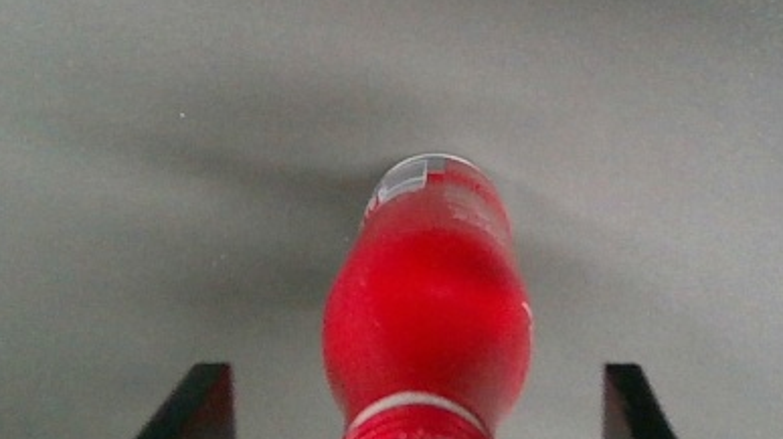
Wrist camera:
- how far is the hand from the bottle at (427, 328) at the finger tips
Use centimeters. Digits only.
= 1.4
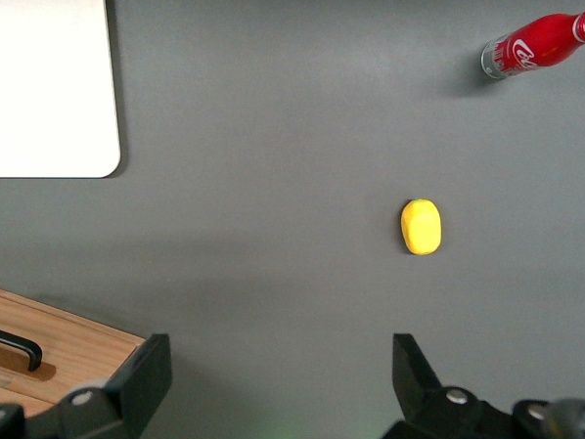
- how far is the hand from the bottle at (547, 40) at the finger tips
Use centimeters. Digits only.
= 41.0
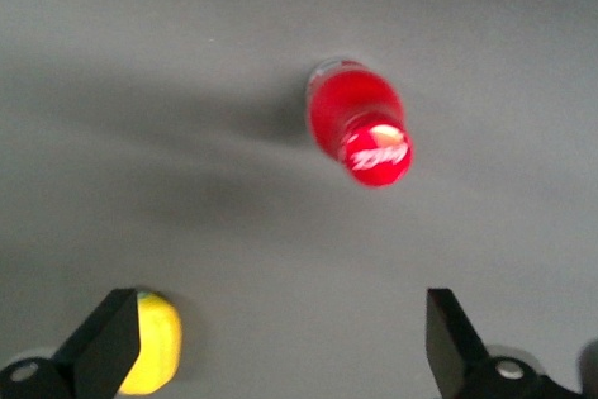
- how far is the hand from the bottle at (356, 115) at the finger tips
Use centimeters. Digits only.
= 7.8
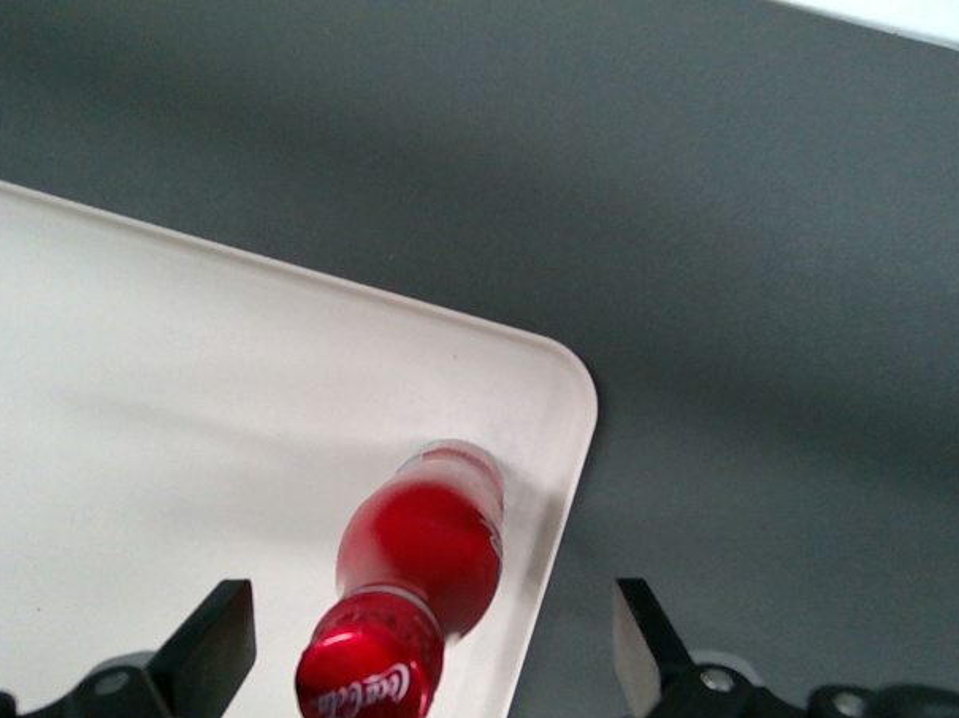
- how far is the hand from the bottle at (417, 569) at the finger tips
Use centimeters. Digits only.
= 1.3
